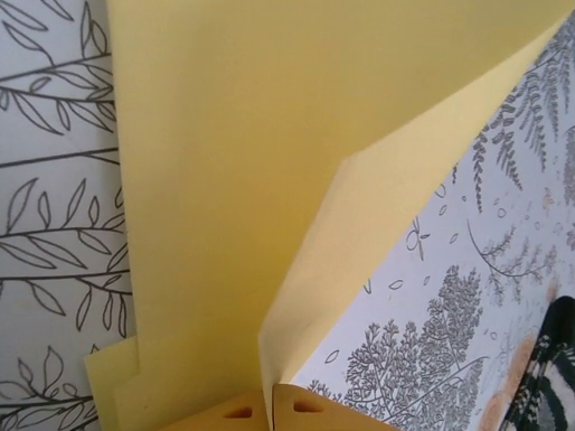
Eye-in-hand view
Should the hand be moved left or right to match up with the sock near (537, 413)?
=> right
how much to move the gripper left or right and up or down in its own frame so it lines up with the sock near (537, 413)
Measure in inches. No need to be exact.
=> right 6 and down 5
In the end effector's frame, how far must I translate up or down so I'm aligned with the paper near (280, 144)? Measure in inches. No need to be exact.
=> up 2
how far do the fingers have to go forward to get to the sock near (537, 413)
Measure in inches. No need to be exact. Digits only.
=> 4
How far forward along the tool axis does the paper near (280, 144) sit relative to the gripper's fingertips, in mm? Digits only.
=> 12
